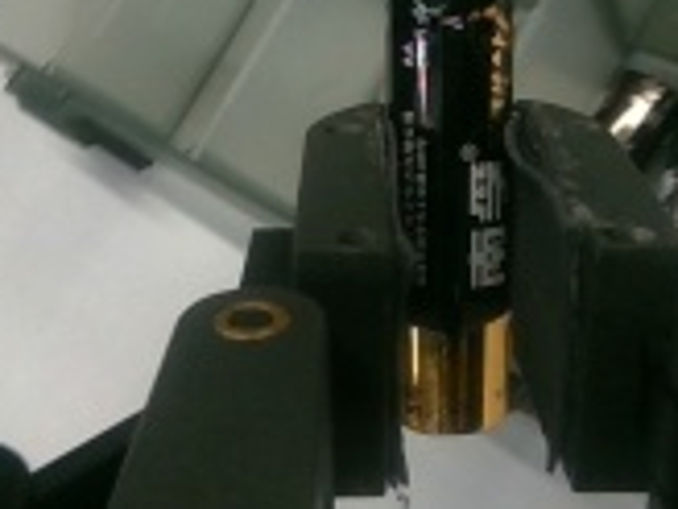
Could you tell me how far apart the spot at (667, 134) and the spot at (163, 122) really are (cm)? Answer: 12.3
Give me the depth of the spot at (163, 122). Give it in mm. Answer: 225
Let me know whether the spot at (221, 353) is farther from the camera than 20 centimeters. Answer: No.
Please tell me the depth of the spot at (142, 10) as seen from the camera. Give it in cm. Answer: 20.5
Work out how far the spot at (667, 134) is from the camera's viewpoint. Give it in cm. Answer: 15.9
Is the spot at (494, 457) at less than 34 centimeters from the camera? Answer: Yes.
